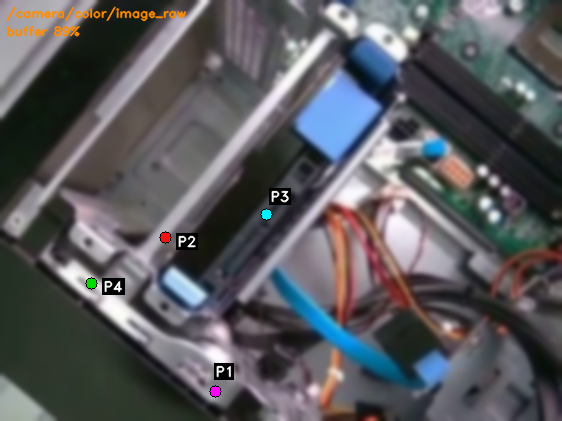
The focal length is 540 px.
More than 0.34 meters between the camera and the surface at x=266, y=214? no
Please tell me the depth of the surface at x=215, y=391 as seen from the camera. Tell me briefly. The distance from the camera to the surface at x=215, y=391 is 0.177 meters.
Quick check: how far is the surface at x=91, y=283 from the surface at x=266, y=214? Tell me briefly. distance from the surface at x=91, y=283 to the surface at x=266, y=214 is roughly 0.066 meters
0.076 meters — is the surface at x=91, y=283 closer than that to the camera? no
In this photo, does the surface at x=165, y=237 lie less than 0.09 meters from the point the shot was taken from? no
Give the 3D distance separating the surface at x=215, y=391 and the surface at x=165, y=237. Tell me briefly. distance from the surface at x=215, y=391 to the surface at x=165, y=237 is roughly 0.057 meters
